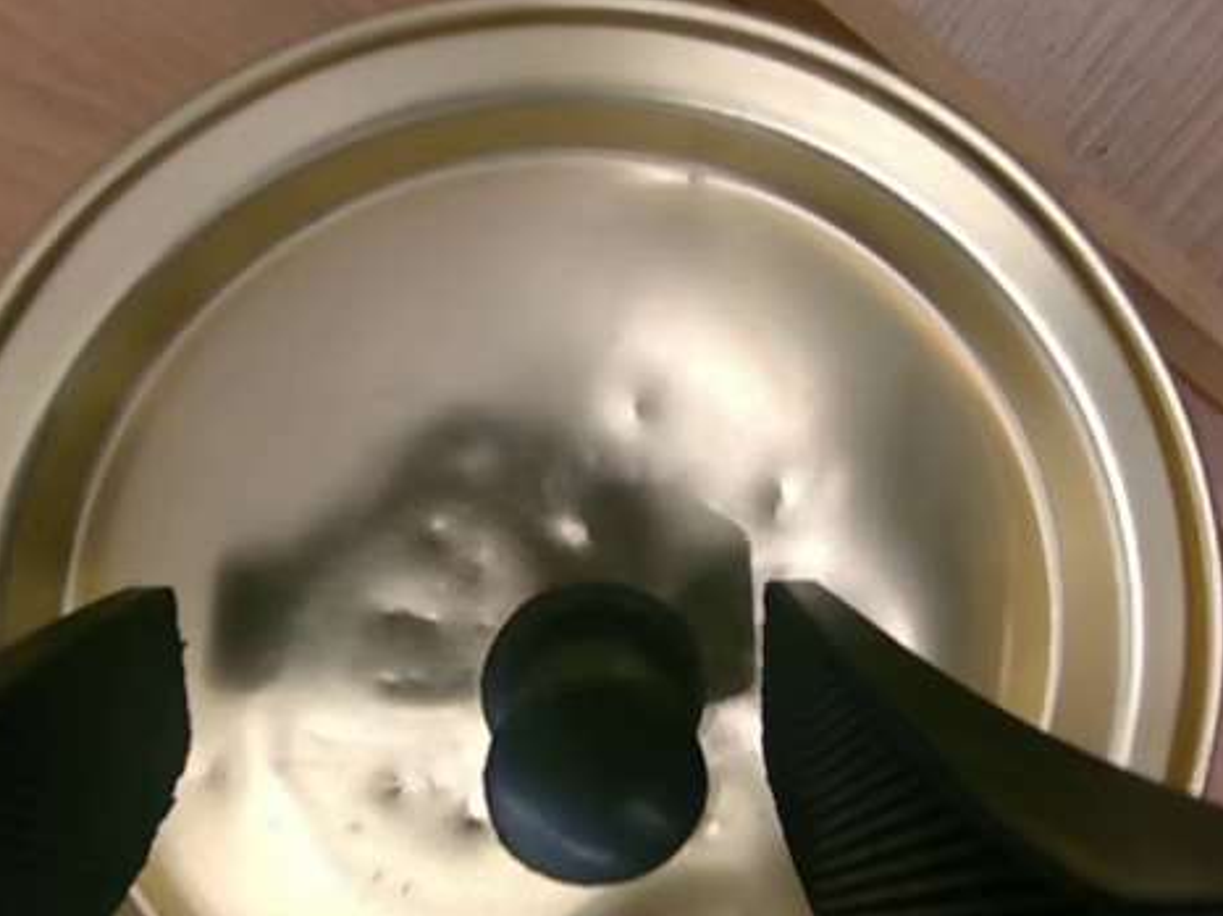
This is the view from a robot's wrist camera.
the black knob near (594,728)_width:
2.1 centimetres
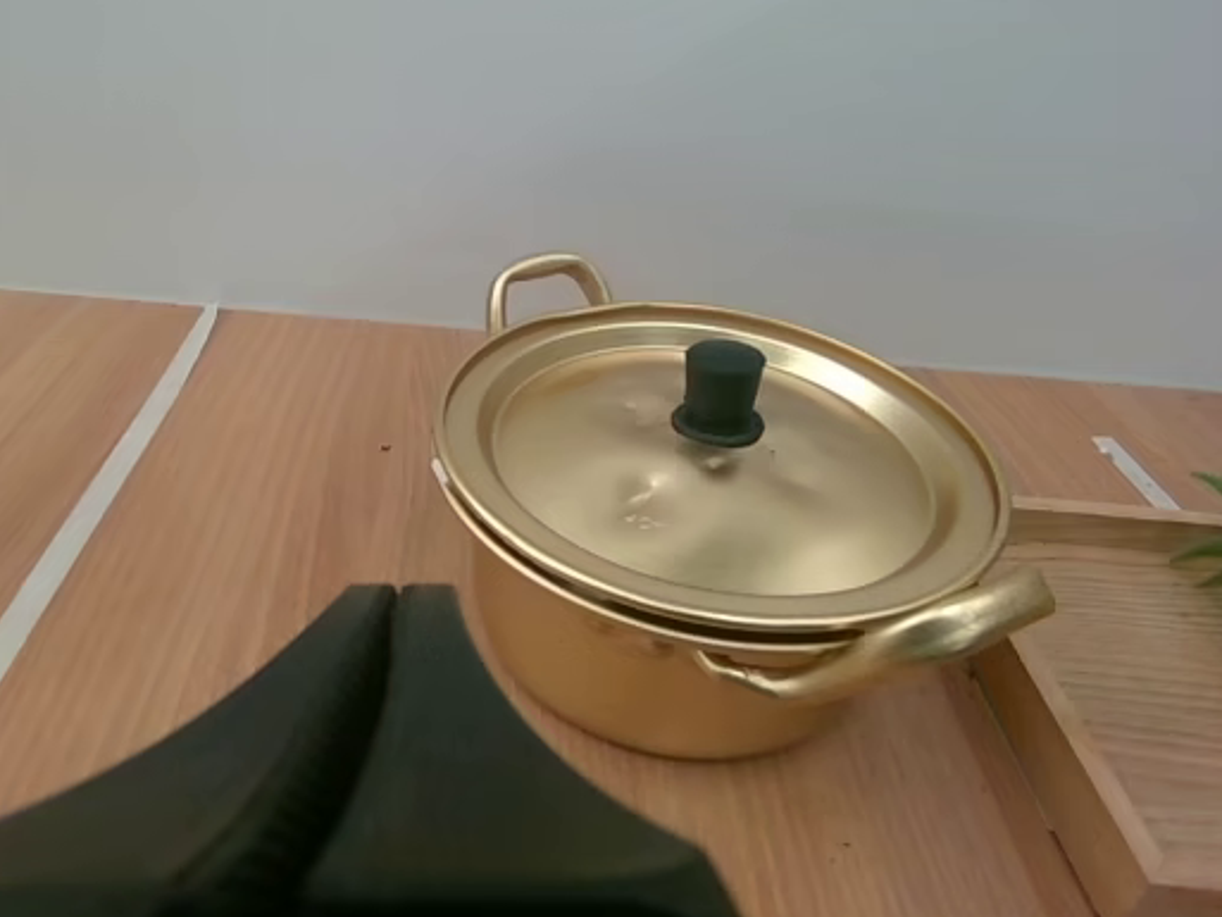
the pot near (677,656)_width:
15.2 centimetres
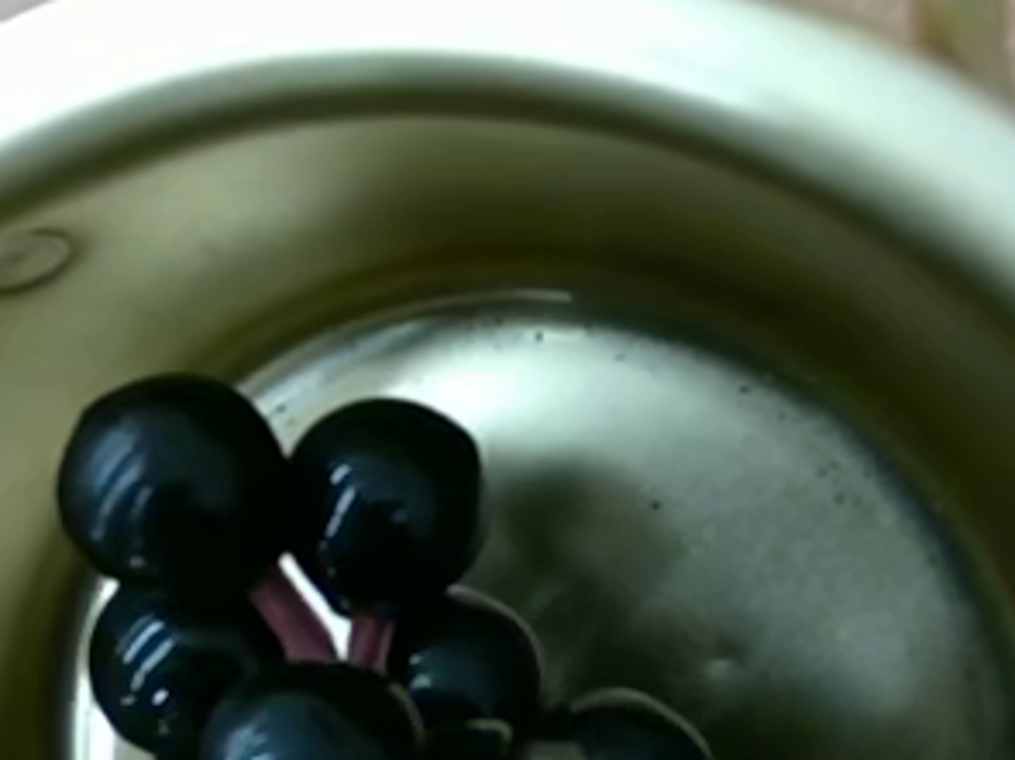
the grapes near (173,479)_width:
2.0 centimetres
